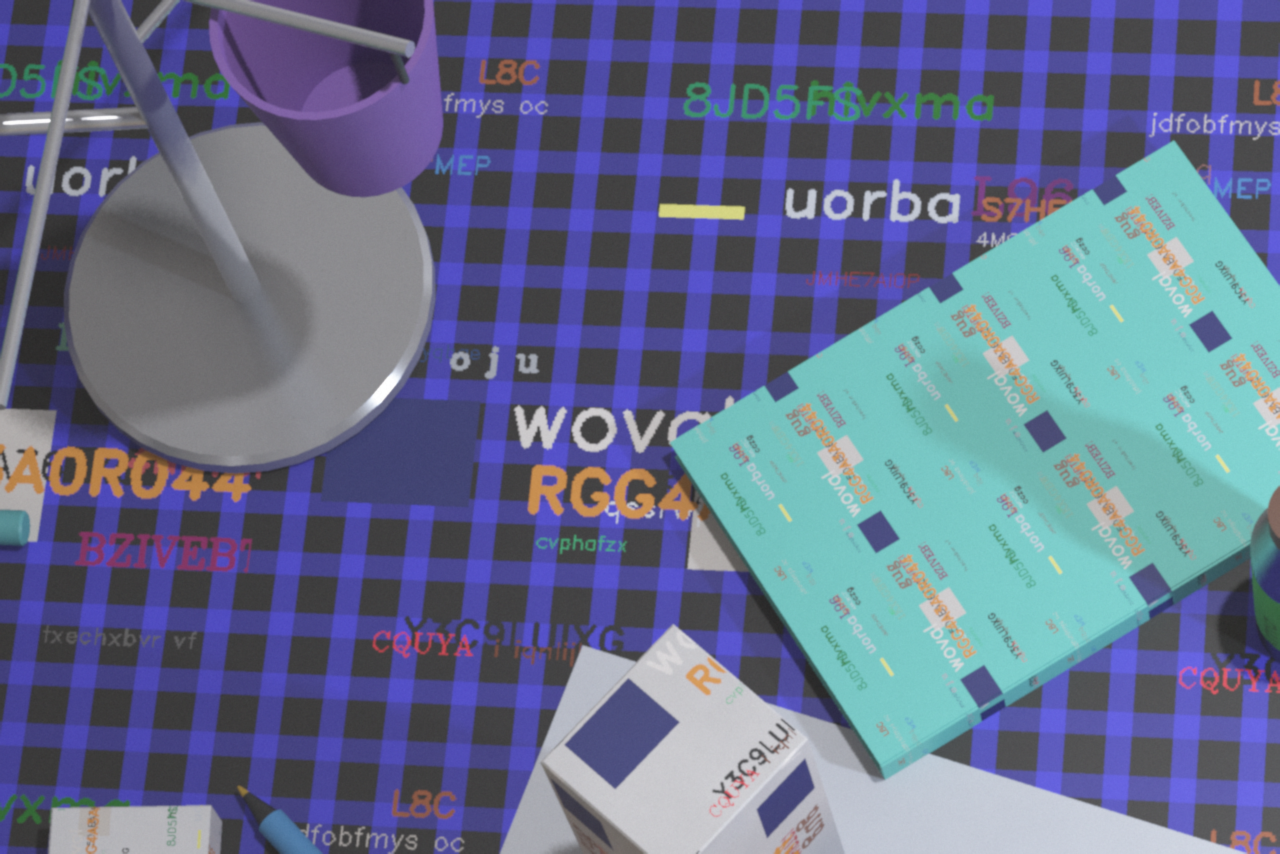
**Question:** Depth reading at the cup near 337,78 in feet?
**Answer:** 6 feet

**Question:** Is distance camera to the book near 1011,459 smaller than 9 feet? (Y/N)
**Answer:** Y

**Question:** what's the real distance the book near 1011,459 to the cup near 337,78
Report lengths in feet.
**Answer:** 1 foot

**Question:** Please determine how far apart the spot at pixel 98,71 and the spot at pixel 539,706 are. Report lengths in feet.
**Answer:** 1 foot

**Question:** i need the depth for the spot at pixel 98,71
Report lengths in feet.
**Answer:** 7 feet

**Question:** Quick one: depth of the spot at pixel 344,205 in feet?
**Answer:** 7 feet

